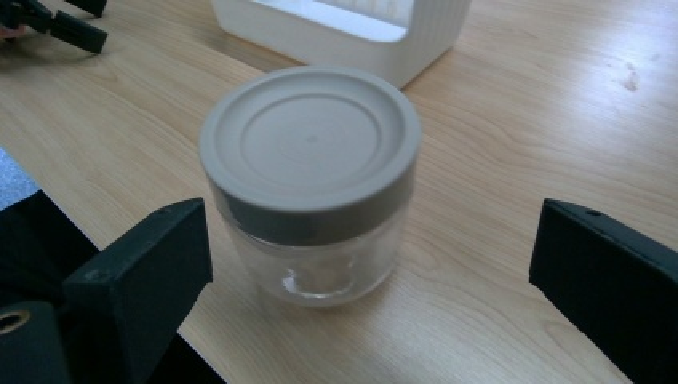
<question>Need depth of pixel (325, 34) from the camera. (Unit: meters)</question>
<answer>0.256 m.</answer>
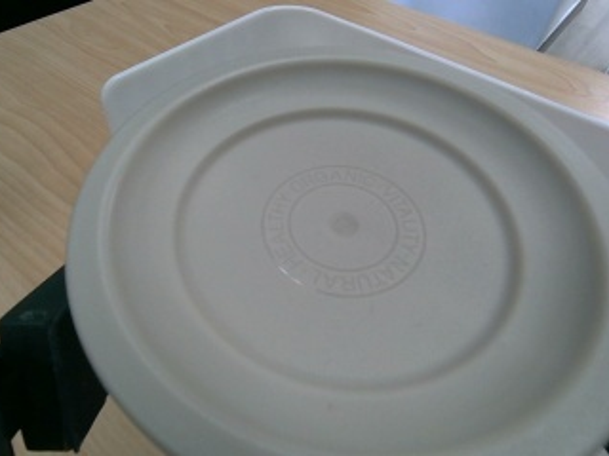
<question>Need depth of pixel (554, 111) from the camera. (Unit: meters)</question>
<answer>0.177 m.</answer>
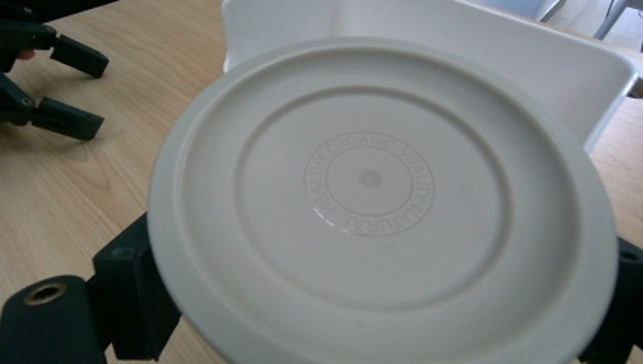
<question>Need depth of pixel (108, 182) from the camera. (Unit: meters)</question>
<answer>0.239 m.</answer>
